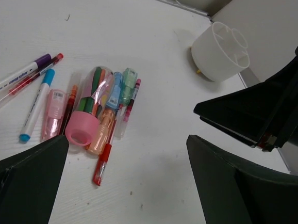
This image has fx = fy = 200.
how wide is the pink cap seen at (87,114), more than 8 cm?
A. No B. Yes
A.
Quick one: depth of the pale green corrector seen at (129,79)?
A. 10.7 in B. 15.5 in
B.
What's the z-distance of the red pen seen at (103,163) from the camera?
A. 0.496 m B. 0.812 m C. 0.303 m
C.
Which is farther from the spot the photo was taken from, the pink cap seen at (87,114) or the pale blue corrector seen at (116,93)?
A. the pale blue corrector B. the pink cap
A.
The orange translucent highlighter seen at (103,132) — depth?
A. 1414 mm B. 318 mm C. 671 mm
B.
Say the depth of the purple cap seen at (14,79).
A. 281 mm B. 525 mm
A.
